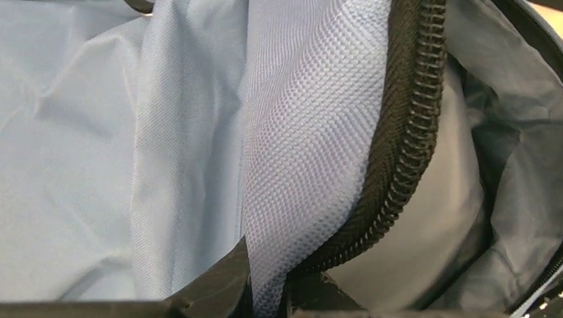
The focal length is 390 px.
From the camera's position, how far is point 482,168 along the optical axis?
258 mm

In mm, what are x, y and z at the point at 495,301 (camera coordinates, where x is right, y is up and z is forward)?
(126, -84, 226)

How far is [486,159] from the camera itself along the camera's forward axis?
0.26 m

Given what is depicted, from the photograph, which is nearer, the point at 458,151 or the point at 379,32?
the point at 379,32

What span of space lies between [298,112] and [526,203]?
196 mm

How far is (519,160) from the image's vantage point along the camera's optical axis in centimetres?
23.2

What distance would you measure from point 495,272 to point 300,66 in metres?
0.20

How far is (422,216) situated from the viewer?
243mm

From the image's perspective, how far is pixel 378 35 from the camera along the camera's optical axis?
86mm

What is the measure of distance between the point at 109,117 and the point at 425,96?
234 millimetres

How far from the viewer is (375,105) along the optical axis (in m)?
0.09

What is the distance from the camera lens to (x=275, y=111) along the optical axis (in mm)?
94

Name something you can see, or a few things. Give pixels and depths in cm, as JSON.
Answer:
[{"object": "bag", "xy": [88, 123], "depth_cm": 27.3}]

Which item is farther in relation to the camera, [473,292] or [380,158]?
[473,292]

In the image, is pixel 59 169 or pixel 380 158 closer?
pixel 380 158

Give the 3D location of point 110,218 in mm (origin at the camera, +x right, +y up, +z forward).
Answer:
(-114, -40, 267)

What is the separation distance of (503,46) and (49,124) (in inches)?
11.72

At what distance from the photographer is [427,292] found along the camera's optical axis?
0.829ft
